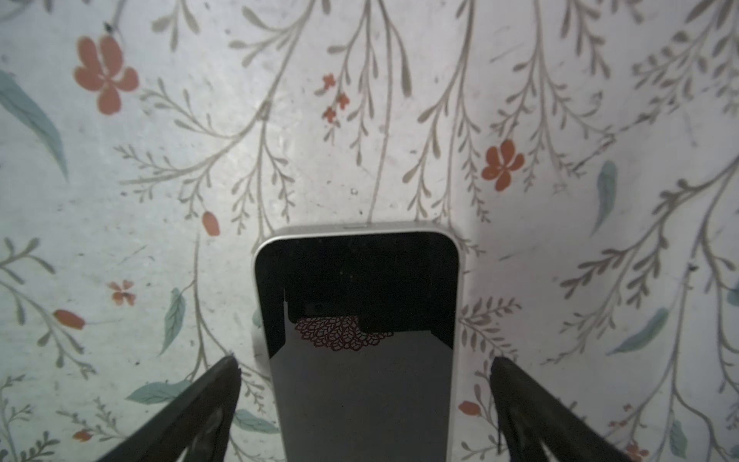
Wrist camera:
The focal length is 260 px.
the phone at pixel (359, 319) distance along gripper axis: 13 mm.
